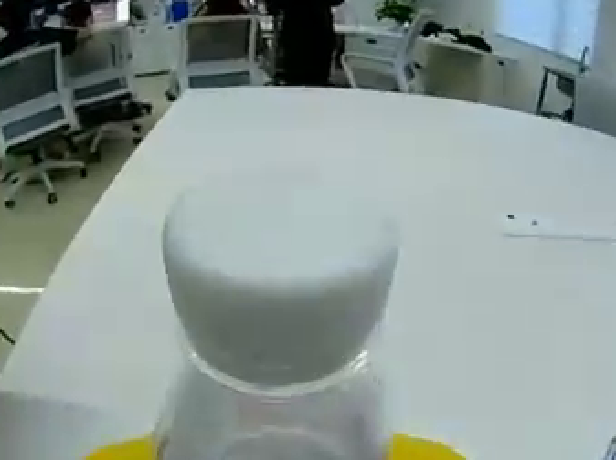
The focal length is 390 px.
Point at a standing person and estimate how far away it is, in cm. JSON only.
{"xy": [304, 11], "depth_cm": 205.8}
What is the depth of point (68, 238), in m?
1.73
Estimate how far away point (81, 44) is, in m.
2.04
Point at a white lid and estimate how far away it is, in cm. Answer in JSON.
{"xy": [278, 280], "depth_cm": 5.2}
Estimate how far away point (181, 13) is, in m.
4.10
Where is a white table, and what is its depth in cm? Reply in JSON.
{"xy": [554, 311], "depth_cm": 26.7}
